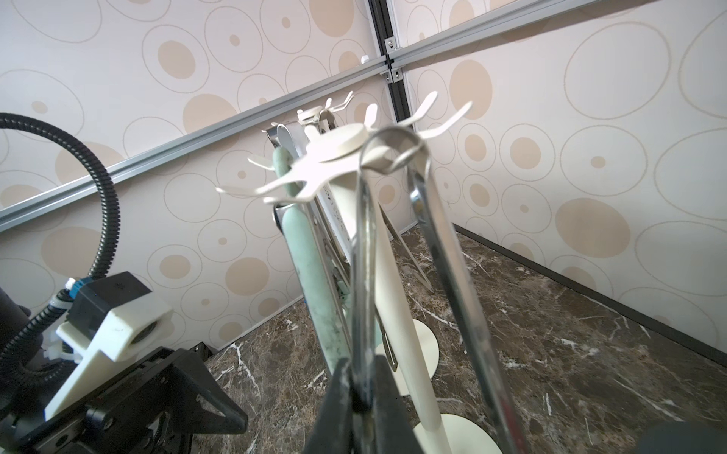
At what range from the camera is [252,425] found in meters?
0.45

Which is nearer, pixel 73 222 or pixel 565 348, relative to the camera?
pixel 565 348

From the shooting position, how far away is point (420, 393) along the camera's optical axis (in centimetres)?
19.2

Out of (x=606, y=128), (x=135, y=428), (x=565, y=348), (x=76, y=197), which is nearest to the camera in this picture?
(x=135, y=428)

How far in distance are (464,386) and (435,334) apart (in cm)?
9.4

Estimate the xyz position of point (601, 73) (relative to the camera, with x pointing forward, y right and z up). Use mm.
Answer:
(326, 309, 182)

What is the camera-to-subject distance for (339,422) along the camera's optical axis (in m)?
0.06

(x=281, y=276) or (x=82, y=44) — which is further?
(x=281, y=276)

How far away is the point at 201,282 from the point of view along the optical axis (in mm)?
621

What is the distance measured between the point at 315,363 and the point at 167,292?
38.9 cm

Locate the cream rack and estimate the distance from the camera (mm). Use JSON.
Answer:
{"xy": [346, 145], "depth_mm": 98}

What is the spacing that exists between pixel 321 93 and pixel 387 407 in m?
0.62

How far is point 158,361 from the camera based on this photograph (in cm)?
22.5

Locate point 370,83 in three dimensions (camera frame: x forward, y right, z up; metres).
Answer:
(0.650, 0.022, 0.339)

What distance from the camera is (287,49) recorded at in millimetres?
550

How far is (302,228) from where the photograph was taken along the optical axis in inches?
4.93

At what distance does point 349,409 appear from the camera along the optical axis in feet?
0.23

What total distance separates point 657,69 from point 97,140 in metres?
0.83
